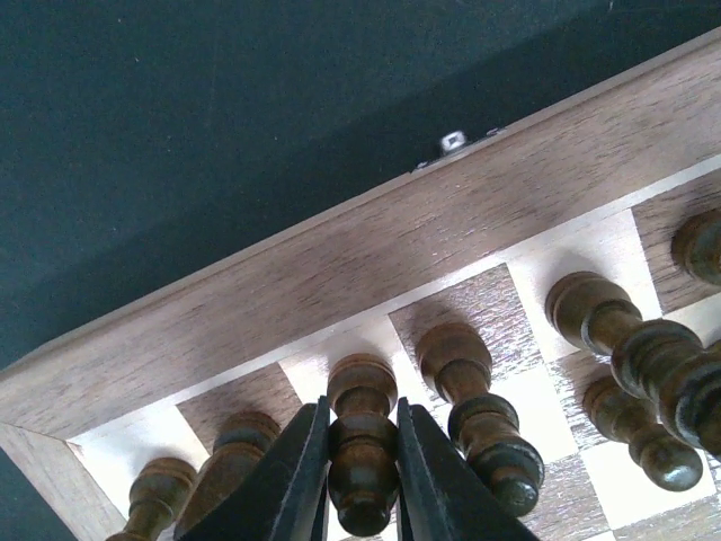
- lateral/vertical alignment correction for the dark pawn seen at (452, 354)
- Right 2.0 cm / up 1.1 cm
- What's the approach-axis offset to the dark pawn seen at (452, 354) from the fingertips?
- 1.1 cm
